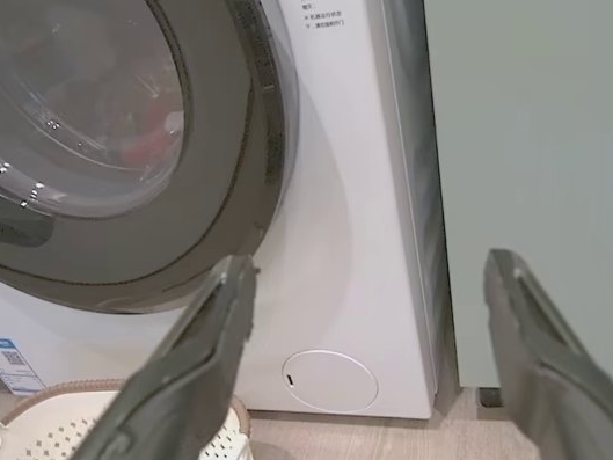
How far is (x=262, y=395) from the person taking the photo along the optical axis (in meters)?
0.708

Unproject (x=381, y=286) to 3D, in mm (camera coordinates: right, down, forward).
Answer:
(74, 56, 552)

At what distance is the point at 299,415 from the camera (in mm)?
745

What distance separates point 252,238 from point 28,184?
0.273 metres

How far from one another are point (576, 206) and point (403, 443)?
1.200ft

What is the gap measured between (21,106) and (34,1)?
0.392 feet

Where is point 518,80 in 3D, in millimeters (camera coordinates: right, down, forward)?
(158, -110, 401)

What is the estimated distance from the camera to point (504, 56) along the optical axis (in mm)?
392

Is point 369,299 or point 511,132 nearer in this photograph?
point 511,132

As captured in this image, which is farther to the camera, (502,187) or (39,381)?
(39,381)

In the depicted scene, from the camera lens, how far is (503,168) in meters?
0.448

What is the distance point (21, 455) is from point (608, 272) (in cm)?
63.6

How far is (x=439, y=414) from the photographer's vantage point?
0.697 metres

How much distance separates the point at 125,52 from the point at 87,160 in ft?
0.456

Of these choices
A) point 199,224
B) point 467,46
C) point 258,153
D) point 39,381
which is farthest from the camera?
point 39,381

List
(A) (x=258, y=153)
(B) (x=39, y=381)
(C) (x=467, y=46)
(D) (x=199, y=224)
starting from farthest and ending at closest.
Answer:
(B) (x=39, y=381)
(D) (x=199, y=224)
(A) (x=258, y=153)
(C) (x=467, y=46)

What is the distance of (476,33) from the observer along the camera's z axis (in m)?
0.387

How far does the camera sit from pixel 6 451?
2.126 feet

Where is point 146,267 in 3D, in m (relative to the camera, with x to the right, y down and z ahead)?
(-0.152, 0.036, 0.568)

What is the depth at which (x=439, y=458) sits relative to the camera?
2.139ft

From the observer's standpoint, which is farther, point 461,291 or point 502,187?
point 461,291

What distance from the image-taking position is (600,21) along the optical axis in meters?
0.361

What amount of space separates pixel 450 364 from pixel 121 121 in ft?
1.563
